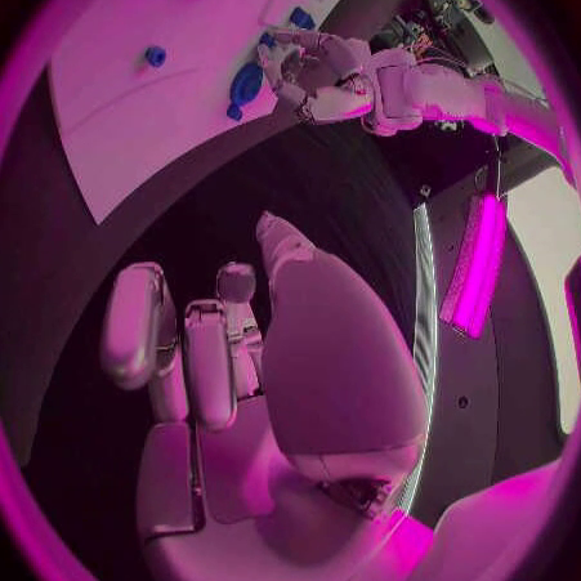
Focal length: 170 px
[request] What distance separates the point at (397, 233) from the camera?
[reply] Around 177 centimeters.
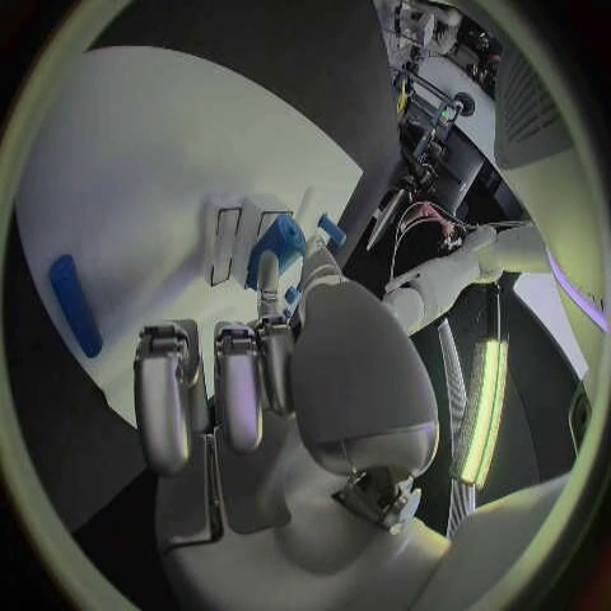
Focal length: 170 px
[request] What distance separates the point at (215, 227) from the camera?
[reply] Around 10 centimeters.
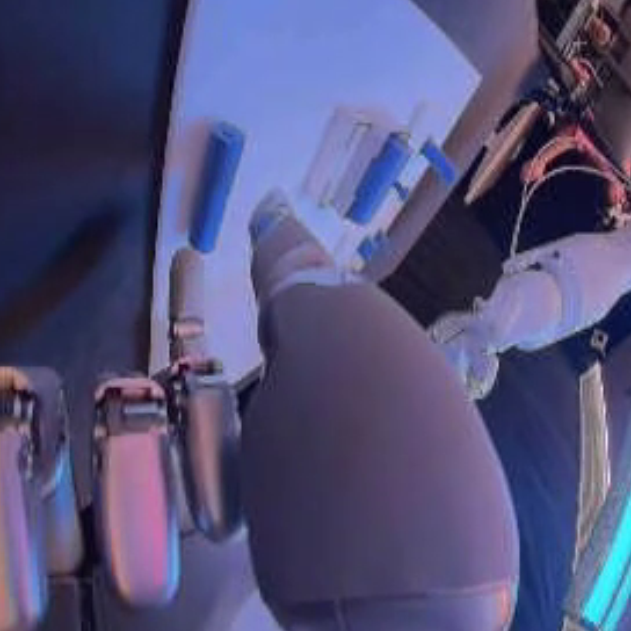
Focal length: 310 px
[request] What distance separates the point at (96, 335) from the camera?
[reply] Around 13 centimeters.
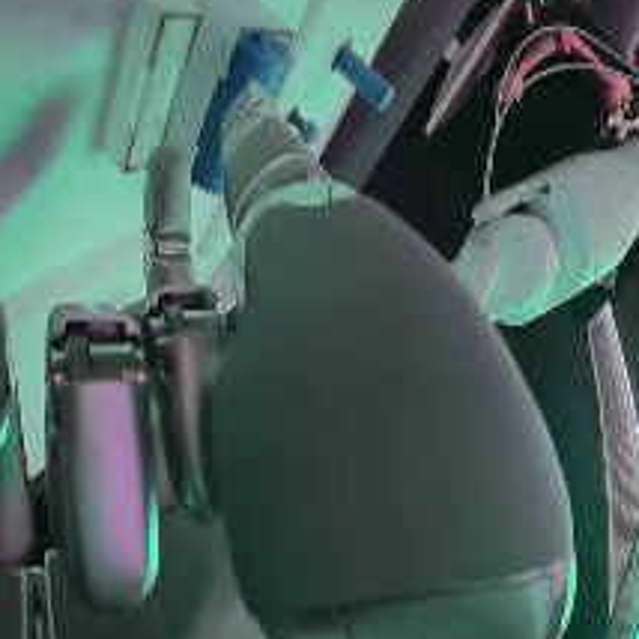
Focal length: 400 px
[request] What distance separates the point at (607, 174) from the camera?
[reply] Around 38 centimeters.
